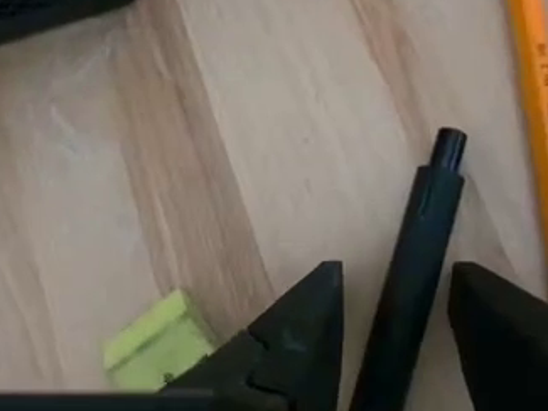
the spot at pixel (442, 290) z-depth (cm): 10.0
measured depth of the spot at pixel (547, 105) (cm): 9.7
lens-to-spot at pixel (41, 113) distance (cm): 11.9
the spot at pixel (272, 123) distance to camera (cm): 11.1
the spot at pixel (493, 132) distance from viewpoint (cm): 10.2
the spot at pixel (547, 105) distance from the spot at pixel (64, 273) (cm): 9.9
